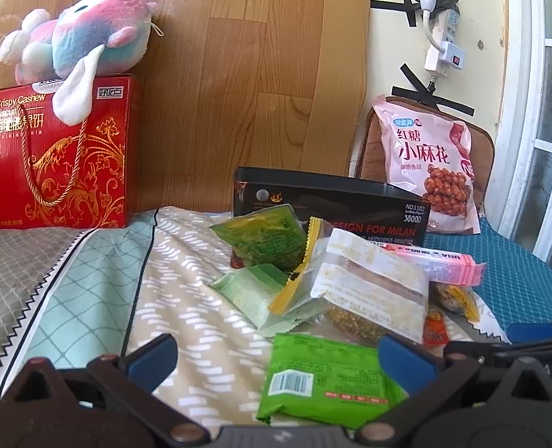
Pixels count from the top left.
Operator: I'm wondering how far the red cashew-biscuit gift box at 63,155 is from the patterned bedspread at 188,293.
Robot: Roughly 26.0 centimetres.
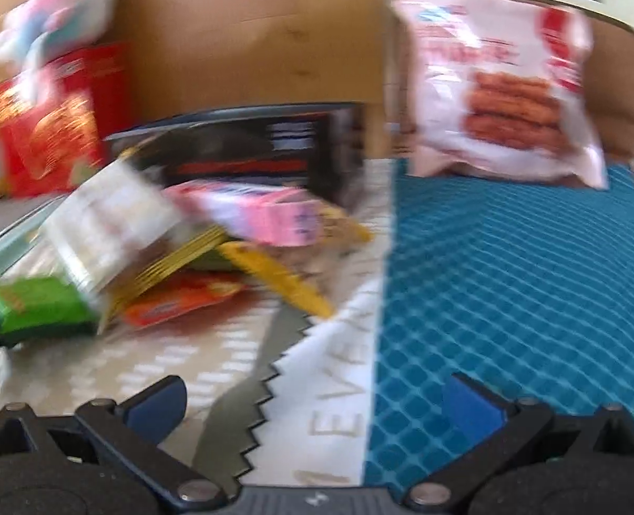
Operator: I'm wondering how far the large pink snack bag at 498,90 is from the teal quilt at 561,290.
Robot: Roughly 22.8 centimetres.
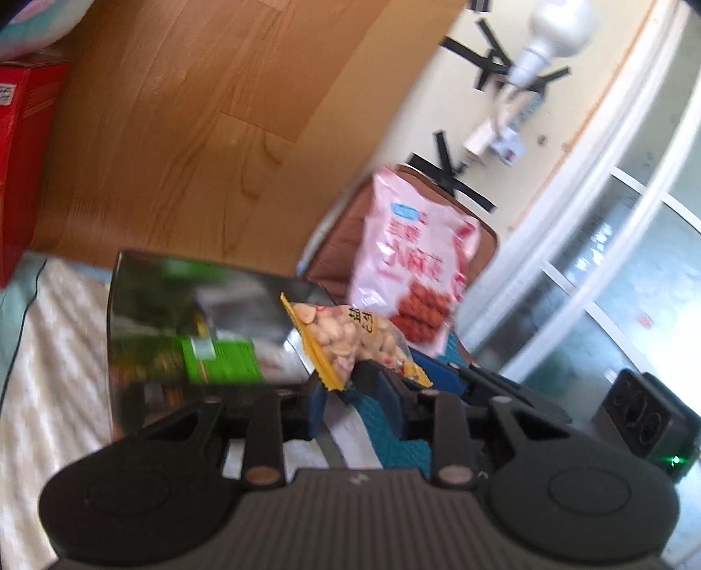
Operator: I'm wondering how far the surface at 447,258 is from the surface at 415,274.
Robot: Roughly 6.8 centimetres.
